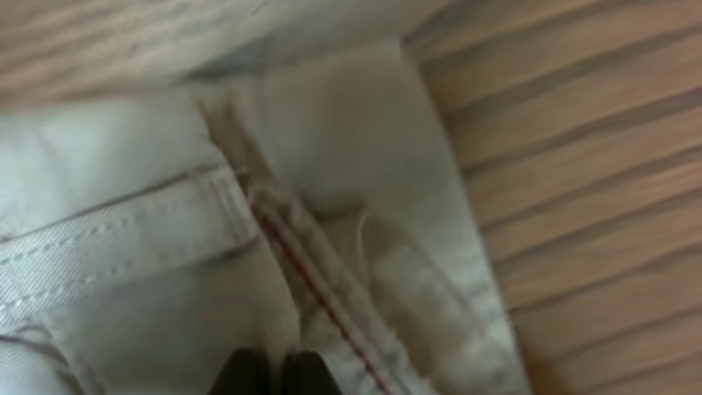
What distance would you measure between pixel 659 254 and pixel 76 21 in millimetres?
123

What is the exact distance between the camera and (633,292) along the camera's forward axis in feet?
0.427

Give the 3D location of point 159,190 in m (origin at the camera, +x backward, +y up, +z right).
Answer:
(-0.115, 0.001, -0.037)

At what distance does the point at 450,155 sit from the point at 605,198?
0.104 feet

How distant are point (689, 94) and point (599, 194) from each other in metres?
0.025

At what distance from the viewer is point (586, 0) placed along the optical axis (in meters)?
0.119

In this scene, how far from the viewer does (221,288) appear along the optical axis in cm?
11.8

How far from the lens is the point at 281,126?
0.116 m

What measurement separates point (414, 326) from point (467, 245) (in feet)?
0.062

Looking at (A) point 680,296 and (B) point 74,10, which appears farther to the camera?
(A) point 680,296

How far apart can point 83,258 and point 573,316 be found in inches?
3.86

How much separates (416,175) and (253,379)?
5.4cm

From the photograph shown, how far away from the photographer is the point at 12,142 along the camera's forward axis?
113mm

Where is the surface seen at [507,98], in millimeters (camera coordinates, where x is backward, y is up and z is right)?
(-121, 19, 29)

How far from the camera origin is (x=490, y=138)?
12.2 cm

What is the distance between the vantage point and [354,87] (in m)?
0.117

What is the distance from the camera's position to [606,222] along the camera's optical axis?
0.417 feet

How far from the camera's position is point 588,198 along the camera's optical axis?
0.126 meters

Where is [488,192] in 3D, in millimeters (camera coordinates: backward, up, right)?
(-124, 1, 26)
